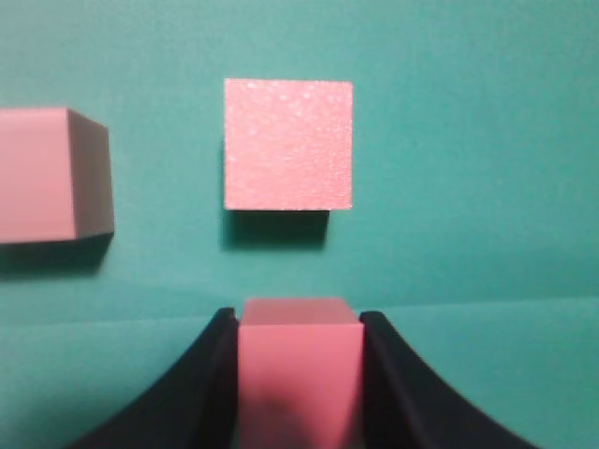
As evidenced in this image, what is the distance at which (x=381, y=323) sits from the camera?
107mm

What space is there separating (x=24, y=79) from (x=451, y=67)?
124 mm

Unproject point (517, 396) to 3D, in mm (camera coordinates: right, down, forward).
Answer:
(68, 60, 146)

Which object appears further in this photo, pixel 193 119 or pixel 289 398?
pixel 193 119

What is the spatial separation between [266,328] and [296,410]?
0.79 inches

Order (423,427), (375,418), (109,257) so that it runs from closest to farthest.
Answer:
(423,427) < (375,418) < (109,257)

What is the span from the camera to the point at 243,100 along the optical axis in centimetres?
10.7

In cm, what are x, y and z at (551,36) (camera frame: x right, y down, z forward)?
(7.8, -5.3, 14.4)

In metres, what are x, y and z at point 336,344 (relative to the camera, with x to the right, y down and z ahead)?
(0.008, 0.032, 0.108)

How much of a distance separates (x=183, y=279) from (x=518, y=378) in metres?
0.11

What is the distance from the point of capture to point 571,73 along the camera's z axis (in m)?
0.14

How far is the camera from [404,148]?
0.14 meters

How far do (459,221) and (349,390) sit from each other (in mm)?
64

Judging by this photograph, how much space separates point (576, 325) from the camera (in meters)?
0.15

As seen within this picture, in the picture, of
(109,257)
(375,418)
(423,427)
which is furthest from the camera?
(109,257)

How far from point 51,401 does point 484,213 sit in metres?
0.14

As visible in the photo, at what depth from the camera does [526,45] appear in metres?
0.14

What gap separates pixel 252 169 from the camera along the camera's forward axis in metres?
0.11

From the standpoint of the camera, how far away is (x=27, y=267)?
0.429ft

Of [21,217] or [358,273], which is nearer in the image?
[21,217]

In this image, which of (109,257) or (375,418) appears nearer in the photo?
(375,418)

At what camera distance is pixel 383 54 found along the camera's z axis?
139 millimetres

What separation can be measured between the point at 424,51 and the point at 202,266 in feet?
0.30
